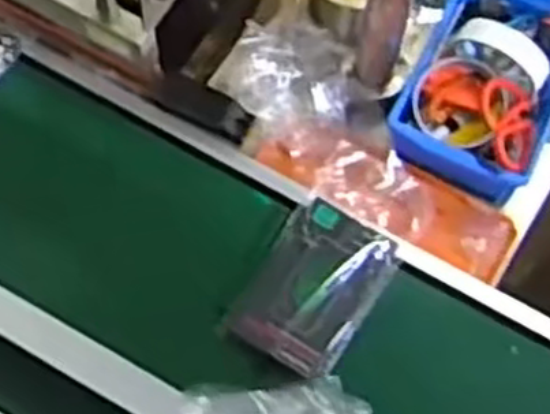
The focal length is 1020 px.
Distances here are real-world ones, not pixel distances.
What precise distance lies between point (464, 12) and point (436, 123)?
0.11 meters

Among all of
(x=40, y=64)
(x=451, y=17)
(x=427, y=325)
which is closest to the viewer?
(x=427, y=325)

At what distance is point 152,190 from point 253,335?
0.494 feet

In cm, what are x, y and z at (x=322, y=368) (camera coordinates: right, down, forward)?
(3.5, 12.0, 76.0)

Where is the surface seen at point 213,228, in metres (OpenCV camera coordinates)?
(-0.050, 0.018, 0.821)

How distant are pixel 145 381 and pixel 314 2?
1.413ft

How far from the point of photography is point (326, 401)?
1.696ft

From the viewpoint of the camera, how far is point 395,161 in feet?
3.00

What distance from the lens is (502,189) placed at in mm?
878

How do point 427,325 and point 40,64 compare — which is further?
point 40,64

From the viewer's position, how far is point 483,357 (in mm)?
778

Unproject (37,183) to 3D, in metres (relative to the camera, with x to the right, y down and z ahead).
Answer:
(-0.197, -0.019, 0.841)

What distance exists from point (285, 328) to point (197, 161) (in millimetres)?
161

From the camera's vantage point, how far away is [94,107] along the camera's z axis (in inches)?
33.88

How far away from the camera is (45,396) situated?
74.2 cm

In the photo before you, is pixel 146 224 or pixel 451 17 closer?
pixel 146 224

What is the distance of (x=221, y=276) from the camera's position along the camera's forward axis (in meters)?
0.81

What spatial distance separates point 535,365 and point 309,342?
0.17 meters

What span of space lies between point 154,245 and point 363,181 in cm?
19.2

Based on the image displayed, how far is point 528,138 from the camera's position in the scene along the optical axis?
89.2cm

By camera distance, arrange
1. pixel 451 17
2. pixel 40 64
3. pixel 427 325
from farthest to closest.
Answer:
pixel 451 17 > pixel 40 64 > pixel 427 325

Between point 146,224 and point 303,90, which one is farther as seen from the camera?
point 303,90

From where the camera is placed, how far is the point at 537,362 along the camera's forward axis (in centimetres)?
77.6
